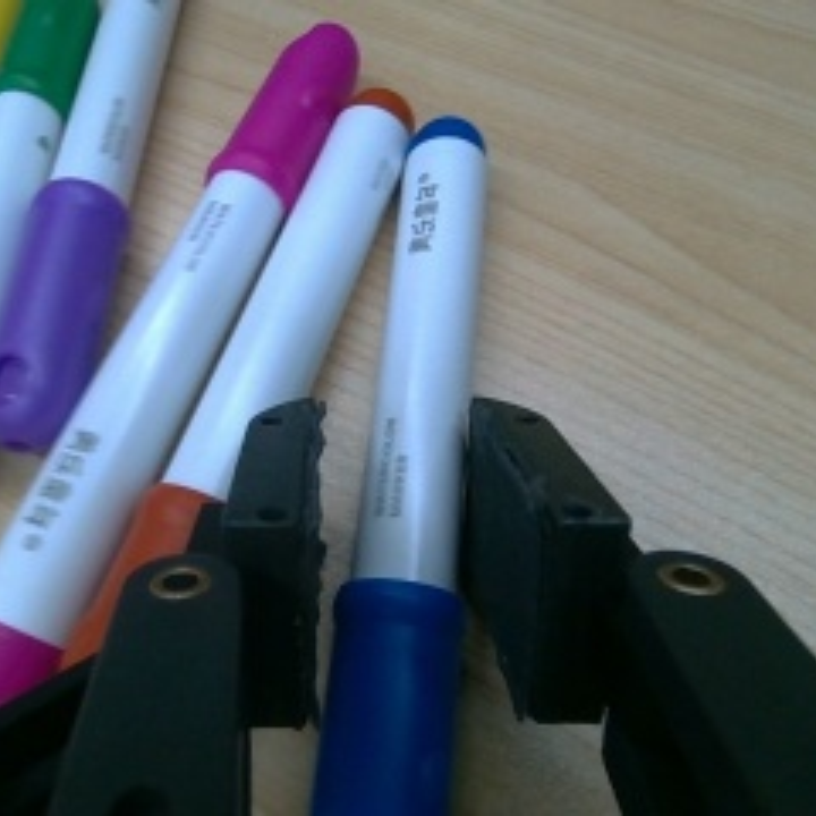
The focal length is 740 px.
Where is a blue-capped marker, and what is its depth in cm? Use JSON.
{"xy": [385, 753], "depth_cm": 7.4}
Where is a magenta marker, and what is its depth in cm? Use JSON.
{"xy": [39, 579], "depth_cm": 8.7}
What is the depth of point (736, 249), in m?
0.134
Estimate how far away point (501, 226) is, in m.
0.139
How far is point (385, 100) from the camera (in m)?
0.137
